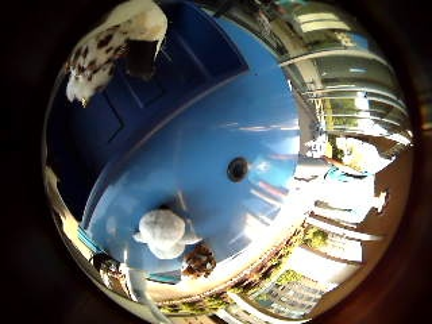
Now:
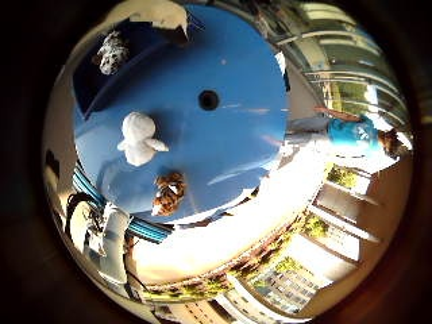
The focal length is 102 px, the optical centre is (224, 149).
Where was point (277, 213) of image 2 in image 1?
[276, 231]
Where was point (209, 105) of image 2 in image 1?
[238, 176]
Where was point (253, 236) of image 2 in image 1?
[252, 255]
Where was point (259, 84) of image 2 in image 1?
[281, 133]
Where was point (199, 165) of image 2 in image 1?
[223, 232]
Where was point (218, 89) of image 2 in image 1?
[246, 155]
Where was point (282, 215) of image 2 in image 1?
[281, 231]
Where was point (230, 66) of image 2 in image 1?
[258, 120]
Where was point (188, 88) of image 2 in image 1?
[215, 159]
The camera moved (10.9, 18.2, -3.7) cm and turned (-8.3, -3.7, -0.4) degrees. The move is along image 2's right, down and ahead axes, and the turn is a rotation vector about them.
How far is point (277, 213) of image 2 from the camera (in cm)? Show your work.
In image 1: (276, 231)
Lens distortion: too large to triangulate
Depth by eye: about 312.5 cm
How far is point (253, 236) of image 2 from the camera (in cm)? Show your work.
In image 1: (252, 255)
Lens distortion: too large to triangulate
Depth by eye: about 270.7 cm
